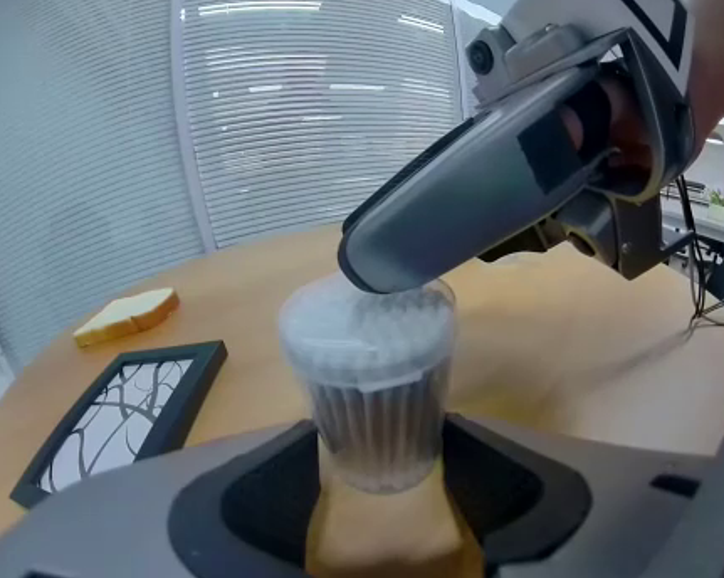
Camera-to-surface at column 351, row 471 range (centimetres)?

8.7

Camera-to-surface at column 415, row 140 range (centimetres)?

91.4

Camera-to-surface at column 333, row 231 range (centimetres)?

66.6

Camera-to-surface at column 335, row 261 range (centimetres)?

40.2

